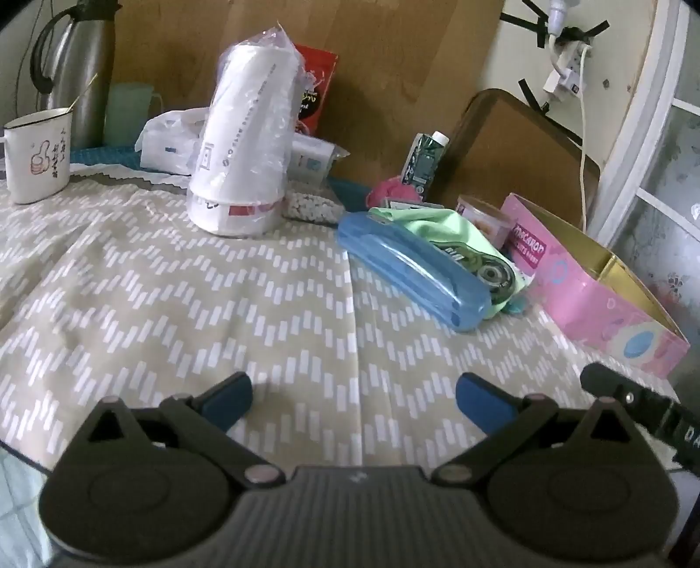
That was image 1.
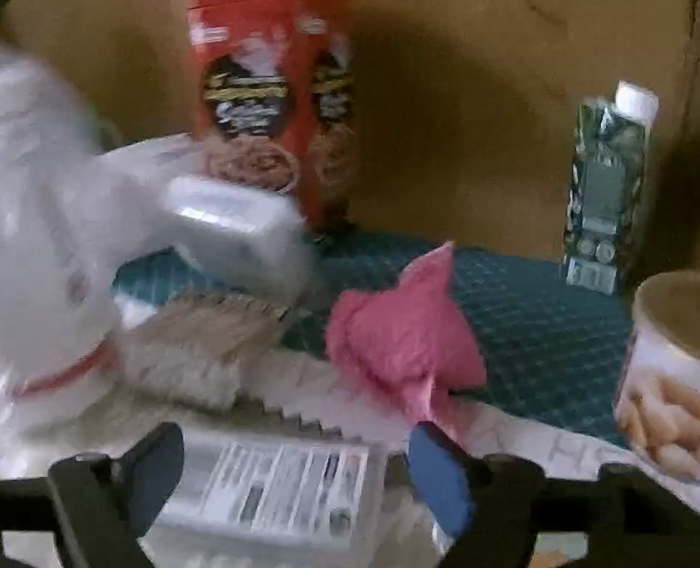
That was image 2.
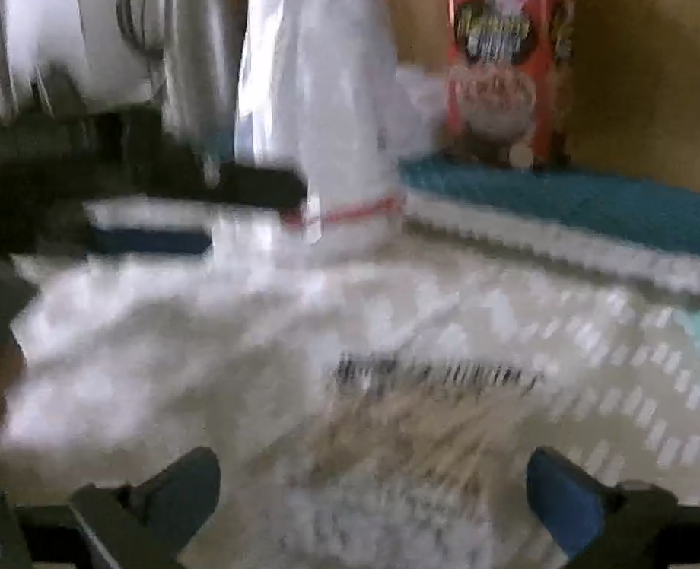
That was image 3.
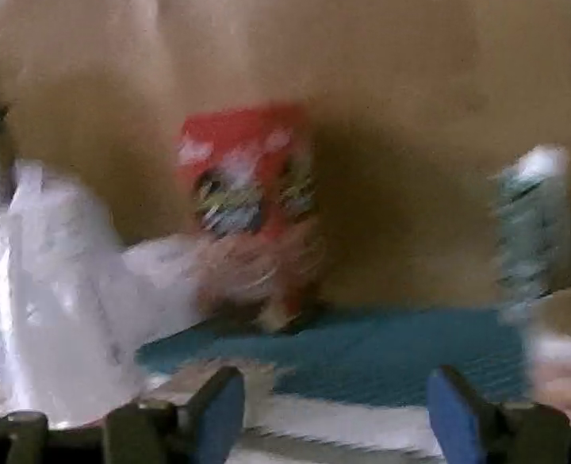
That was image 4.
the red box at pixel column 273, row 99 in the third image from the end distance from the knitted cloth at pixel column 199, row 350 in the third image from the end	18 centimetres
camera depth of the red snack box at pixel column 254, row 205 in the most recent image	47 centimetres
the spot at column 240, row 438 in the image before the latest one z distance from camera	19 centimetres
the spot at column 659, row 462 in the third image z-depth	15 centimetres
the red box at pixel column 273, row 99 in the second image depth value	33 centimetres
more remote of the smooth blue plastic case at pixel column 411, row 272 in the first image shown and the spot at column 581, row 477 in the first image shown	the smooth blue plastic case at pixel column 411, row 272 in the first image shown
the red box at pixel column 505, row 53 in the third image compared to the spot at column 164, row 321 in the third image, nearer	the spot at column 164, row 321 in the third image
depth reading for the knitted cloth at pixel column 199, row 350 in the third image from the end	23 centimetres
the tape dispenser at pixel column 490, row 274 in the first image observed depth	27 centimetres
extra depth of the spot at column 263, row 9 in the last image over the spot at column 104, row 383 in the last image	21 centimetres
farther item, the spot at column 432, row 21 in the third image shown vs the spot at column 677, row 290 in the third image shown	the spot at column 432, row 21 in the third image shown
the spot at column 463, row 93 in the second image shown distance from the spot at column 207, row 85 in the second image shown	19 centimetres
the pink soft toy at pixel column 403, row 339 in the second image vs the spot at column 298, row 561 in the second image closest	the spot at column 298, row 561 in the second image
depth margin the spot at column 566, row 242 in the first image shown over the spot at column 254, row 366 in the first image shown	38 centimetres
